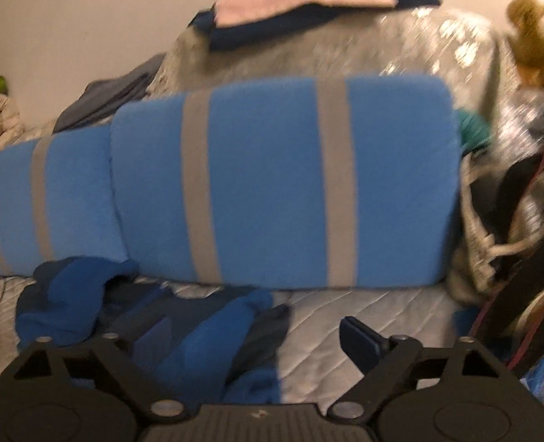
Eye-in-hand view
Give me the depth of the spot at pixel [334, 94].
428mm

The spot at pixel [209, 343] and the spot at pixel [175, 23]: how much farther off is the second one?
336mm

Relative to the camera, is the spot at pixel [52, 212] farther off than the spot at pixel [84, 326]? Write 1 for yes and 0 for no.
1

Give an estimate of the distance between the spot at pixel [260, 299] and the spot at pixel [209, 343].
109mm

